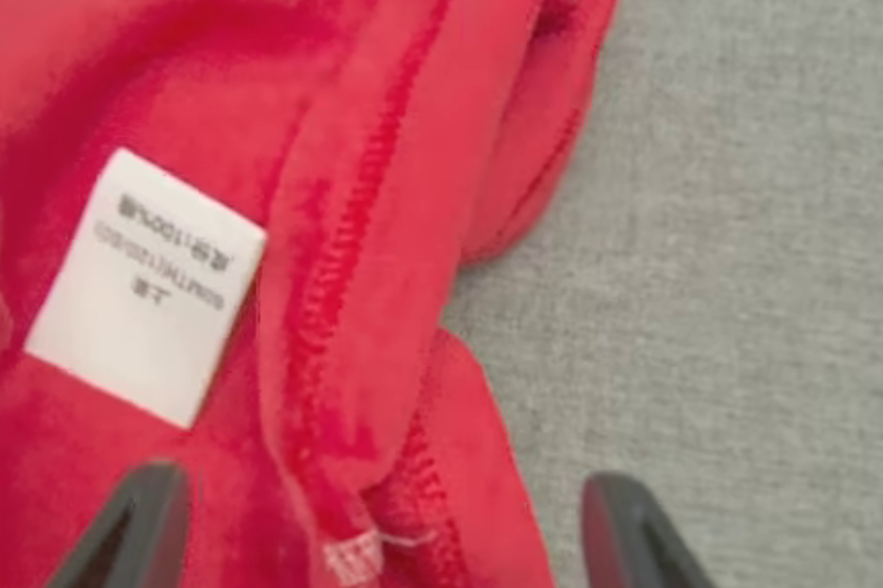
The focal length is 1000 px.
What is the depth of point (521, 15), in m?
0.16
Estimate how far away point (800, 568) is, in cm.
16.0
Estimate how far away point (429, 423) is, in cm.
14.3
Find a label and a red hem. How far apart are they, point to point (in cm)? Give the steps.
Label: pixel (144, 285), depth ≈ 13.9 cm
Red hem: pixel (396, 410), depth ≈ 13.5 cm
Gap across the image ≈ 3.9 cm
Depth gap = 13.9 − 13.5 = 0.4 cm
Total distance = √(gap across the image² + depth gap²) = √(3.9² + 0.4²) = 3.9 cm
